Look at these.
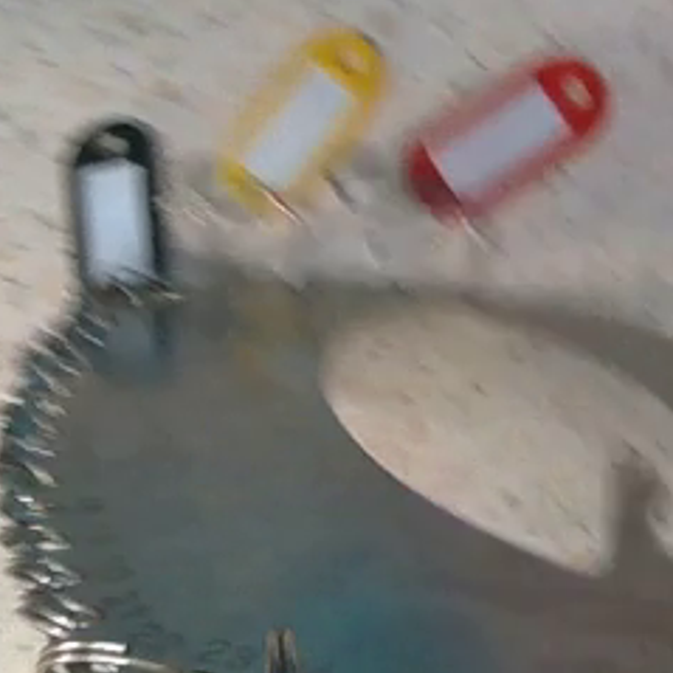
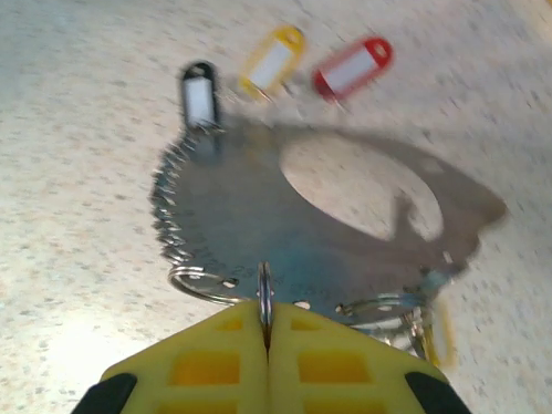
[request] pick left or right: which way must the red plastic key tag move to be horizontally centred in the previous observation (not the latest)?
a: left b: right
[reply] a: left
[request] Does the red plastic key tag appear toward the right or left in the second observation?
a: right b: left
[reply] a: right
